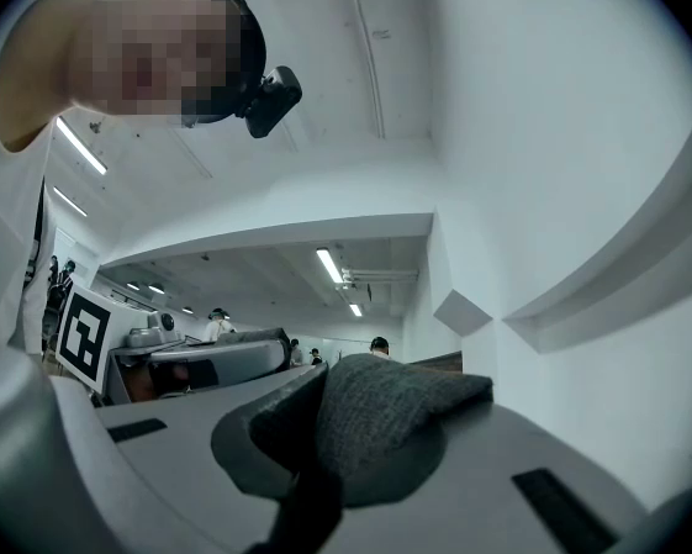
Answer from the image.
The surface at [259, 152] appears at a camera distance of 199.9 cm.
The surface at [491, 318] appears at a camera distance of 65.7 cm.
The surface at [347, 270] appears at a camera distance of 337.9 cm.
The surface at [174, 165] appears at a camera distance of 203.2 cm.
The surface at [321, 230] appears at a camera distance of 138.2 cm.
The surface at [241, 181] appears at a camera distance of 192.0 cm.
